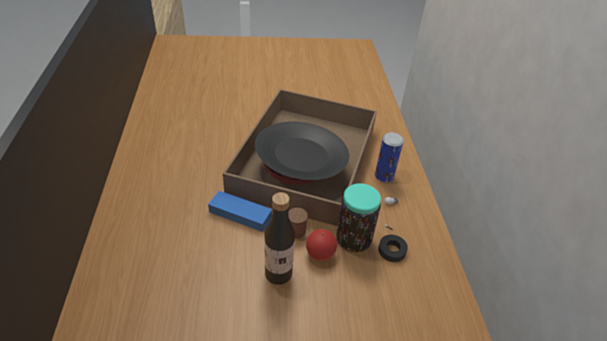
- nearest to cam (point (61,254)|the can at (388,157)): point (61,254)
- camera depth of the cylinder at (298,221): 101.4 cm
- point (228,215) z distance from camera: 107.1 cm
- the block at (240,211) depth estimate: 106.3 cm
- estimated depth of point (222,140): 129.3 cm
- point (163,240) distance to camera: 102.5 cm
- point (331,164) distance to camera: 115.1 cm
